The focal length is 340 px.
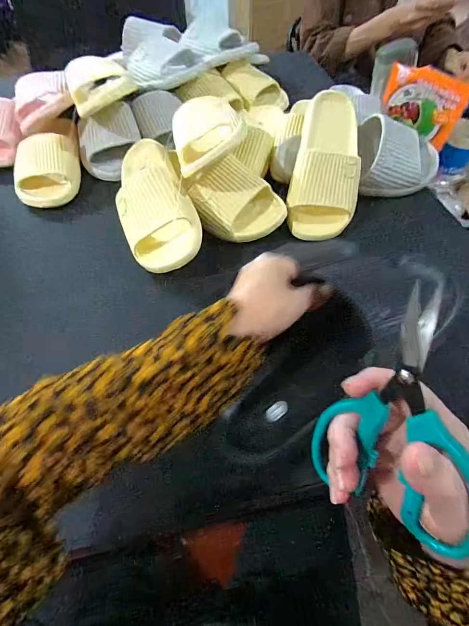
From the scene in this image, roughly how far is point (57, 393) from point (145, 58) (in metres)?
0.687

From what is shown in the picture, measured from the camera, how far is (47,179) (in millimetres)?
555

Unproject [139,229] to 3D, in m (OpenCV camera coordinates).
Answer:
(-0.129, -0.113, 0.455)

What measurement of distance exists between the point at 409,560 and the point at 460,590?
32mm

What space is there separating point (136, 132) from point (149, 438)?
55.8cm

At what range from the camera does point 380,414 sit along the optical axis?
0.200 m

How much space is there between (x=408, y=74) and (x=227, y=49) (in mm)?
335

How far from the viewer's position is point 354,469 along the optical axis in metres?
0.204

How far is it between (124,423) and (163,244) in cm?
28.0

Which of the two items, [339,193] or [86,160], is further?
[86,160]

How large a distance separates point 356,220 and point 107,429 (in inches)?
18.64

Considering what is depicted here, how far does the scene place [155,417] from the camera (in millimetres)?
241

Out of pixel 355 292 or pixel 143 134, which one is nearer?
pixel 355 292

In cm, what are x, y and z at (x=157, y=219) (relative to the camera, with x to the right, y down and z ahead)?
(-10.1, -12.3, 44.1)

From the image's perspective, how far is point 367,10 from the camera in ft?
3.131

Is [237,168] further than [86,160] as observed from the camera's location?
No

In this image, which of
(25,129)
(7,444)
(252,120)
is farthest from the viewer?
(252,120)

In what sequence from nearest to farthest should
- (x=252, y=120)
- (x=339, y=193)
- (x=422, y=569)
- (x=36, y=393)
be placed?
(x=36, y=393)
(x=422, y=569)
(x=339, y=193)
(x=252, y=120)

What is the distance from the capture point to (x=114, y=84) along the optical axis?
545 millimetres

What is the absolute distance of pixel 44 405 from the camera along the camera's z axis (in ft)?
0.694

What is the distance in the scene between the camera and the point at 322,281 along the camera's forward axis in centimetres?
30.8

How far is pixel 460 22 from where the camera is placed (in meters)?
1.926

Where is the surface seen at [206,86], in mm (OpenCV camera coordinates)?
(-54, -445, 659)
